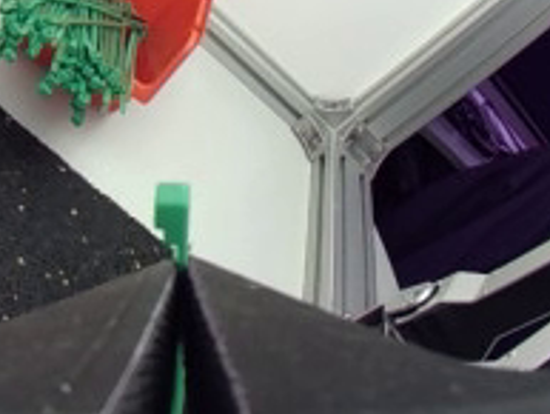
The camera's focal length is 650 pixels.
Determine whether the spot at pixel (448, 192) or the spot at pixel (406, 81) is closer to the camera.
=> The spot at pixel (406, 81) sits closer.
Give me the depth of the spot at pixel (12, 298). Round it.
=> Roughly 39 centimetres from the viewpoint.
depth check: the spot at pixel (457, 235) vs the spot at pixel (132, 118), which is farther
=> Looks like the spot at pixel (457, 235).
